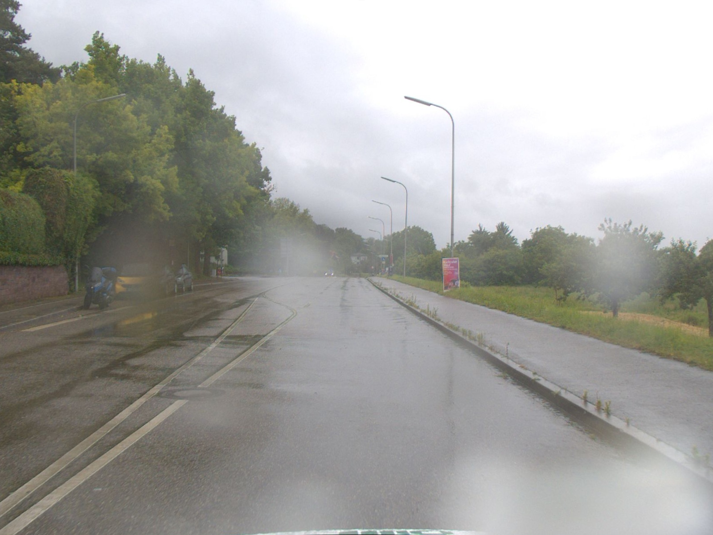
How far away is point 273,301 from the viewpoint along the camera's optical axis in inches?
1115

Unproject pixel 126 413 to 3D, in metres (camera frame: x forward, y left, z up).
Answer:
(7.31, 2.33, -1.40)

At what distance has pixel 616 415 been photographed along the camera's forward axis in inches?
278

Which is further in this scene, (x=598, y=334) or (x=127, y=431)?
(x=598, y=334)

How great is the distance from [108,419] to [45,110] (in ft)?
110

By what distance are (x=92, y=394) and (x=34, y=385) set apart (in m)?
1.22

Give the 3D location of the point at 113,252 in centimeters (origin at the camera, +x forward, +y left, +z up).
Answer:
(5175, 1745, 104)

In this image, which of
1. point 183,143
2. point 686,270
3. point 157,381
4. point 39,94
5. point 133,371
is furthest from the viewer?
point 183,143

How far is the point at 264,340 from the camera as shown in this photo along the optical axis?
14.2m

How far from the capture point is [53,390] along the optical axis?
8.57m

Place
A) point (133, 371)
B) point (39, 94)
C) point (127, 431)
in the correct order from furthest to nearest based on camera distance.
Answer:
point (39, 94), point (133, 371), point (127, 431)

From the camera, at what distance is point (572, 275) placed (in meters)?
46.2

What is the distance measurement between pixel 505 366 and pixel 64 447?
7.03 metres

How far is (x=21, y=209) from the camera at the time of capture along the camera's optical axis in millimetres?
24580

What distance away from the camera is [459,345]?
1395 centimetres

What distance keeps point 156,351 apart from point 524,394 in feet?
21.8

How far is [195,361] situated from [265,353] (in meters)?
1.44

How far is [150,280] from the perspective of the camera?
3001cm

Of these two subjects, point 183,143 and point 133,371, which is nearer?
point 133,371

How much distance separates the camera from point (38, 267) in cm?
2768

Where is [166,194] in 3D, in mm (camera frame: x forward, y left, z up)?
(41323, 10917, 4011)

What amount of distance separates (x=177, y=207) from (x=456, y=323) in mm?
32286

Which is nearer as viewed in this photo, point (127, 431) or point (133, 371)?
point (127, 431)
